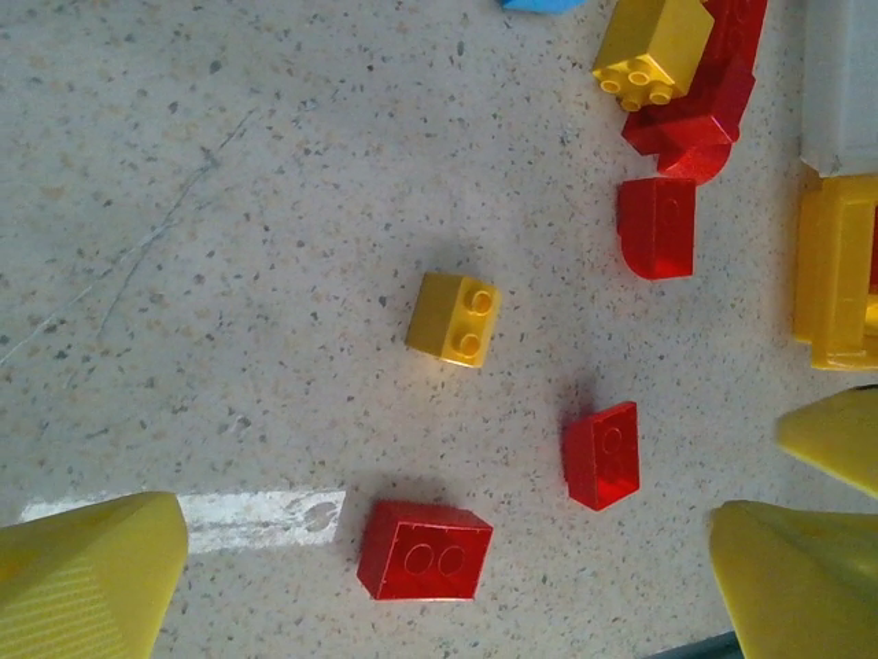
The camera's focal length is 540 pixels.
[request] Depth of the yellow lego at (456, 309) from the viewer in cm? Number only.
[reply] 19.4
[request] What's the camera's distance to the red lego at (425, 549) in cm? Number only.
[reply] 21.0
[request] How broad is the yellow lego at (456, 309) in cm? Number only.
[reply] 3.2
